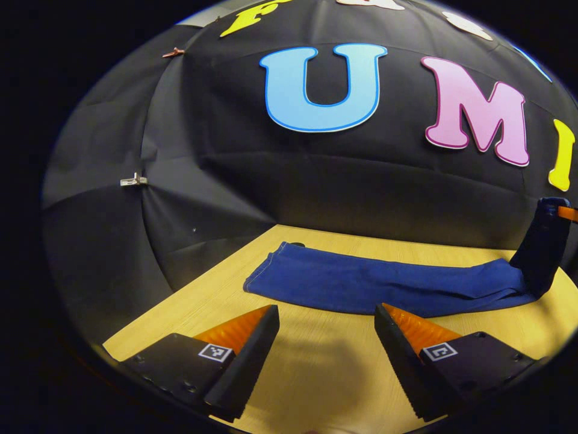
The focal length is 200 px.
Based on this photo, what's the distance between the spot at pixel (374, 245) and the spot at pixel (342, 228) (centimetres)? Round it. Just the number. 11
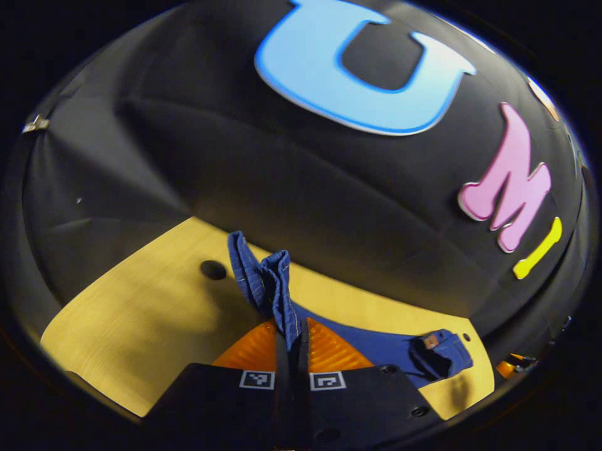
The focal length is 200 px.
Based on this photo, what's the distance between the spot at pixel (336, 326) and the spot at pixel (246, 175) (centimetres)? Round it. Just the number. 34
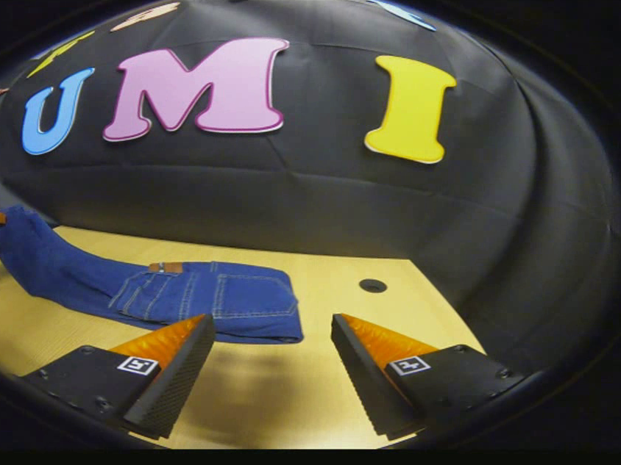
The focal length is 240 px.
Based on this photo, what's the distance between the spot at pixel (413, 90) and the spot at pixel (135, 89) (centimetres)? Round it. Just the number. 54
